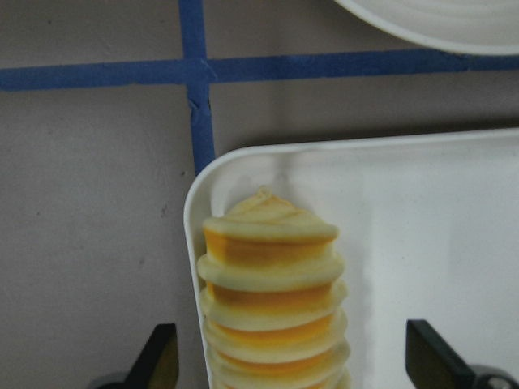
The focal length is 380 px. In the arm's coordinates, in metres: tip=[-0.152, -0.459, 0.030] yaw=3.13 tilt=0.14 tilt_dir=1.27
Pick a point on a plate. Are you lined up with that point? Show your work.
Plate: pixel (422, 206)
Where the gripper would land: (288, 330)
Offset right in the picture ≈ 0.064 m
Offset up in the picture ≈ 0.045 m
Picture right, in the arm's axes = (cos(yaw), sin(yaw)) = (cos(3.13), sin(3.13)) = (-1.000, 0.012)
Picture up, in the arm's axes = (-sin(yaw), cos(yaw)) = (-0.012, -1.000)
Move = offset right × picture right + offset up × picture up = 0.064 × (-1.000, 0.012) + 0.045 × (-0.012, -1.000) = (-0.065, -0.044) m
Goal = tip + move = (-0.152, -0.459) + (-0.065, -0.044) = (-0.217, -0.503) m
Distance to move = √((-0.065)² + (-0.044)²) = 0.078 m
Lined up (within 0.02 m)? 0.078 ≥ 0.02, so no
